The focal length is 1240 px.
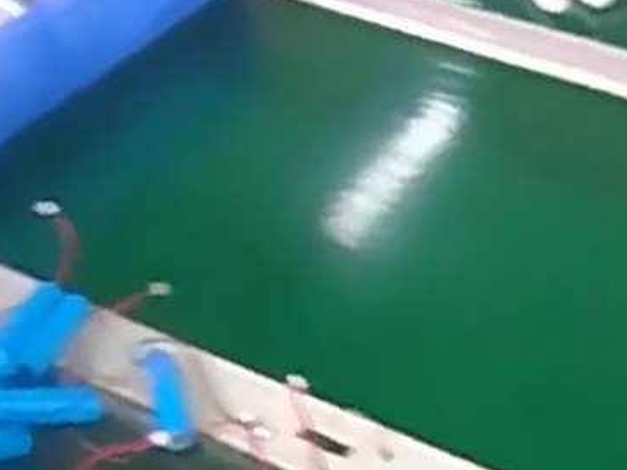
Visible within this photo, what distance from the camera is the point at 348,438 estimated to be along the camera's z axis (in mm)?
519

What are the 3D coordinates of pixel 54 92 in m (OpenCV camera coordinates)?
(-0.138, -0.076, 0.663)

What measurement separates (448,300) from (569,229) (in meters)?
0.086

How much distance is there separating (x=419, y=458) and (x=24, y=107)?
0.286m

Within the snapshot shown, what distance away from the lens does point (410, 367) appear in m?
0.810

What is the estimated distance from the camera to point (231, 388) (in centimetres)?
53.7

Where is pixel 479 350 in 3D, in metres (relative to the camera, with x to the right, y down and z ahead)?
(0.107, 0.075, 0.804)

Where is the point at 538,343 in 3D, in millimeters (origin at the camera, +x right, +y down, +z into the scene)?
(143, 69, 797)

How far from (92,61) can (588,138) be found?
0.963 feet

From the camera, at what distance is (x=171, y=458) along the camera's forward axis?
49.9 centimetres

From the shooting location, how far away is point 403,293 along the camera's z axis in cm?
79.5

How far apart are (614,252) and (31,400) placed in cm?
40.0

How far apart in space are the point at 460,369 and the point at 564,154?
0.510 feet

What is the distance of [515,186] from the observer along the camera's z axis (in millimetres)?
761

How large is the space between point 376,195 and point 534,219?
98 mm

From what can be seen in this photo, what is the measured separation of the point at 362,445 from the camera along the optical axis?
51.7 centimetres

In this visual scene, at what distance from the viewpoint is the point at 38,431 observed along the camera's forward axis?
0.514 metres

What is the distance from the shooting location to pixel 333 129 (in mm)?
786
